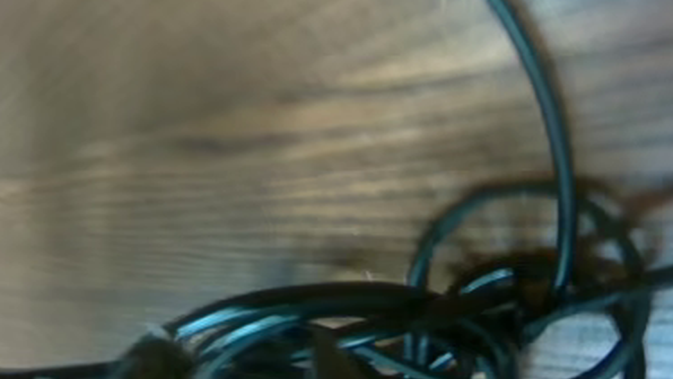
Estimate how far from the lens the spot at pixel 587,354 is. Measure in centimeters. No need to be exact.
17 centimeters
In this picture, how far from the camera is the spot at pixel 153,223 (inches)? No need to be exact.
10 inches
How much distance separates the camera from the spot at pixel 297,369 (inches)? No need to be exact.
6 inches
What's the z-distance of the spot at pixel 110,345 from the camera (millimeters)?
314 millimeters
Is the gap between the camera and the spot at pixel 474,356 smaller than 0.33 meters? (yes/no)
yes
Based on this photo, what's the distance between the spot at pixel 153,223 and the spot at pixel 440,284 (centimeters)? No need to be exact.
13 centimeters
